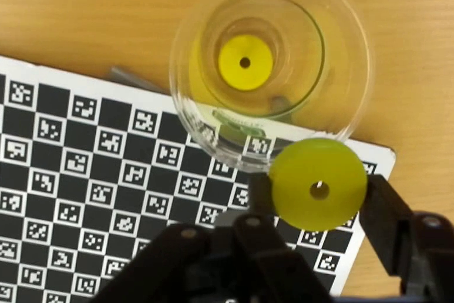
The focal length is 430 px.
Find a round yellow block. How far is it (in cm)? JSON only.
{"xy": [314, 205], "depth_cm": 16.3}
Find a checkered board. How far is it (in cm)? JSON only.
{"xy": [84, 171], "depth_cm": 29.9}
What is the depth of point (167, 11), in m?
0.289
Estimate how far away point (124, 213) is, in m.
0.312
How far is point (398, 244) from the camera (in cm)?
13.3
